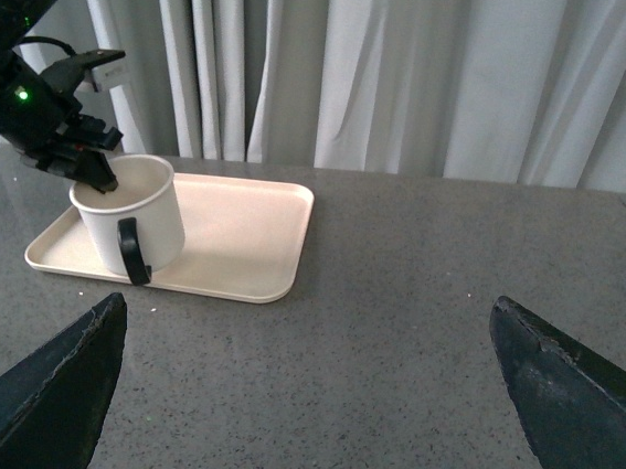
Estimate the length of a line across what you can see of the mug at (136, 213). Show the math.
Actual span ≈ 11.9 cm
Edge pixels: (109, 161), (164, 266)
Span in pixels = √((164 − 109)² + (266 − 161)²) = 119 px
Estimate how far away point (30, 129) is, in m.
0.342
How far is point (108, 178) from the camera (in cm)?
42.2
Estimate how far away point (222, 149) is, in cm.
70.1
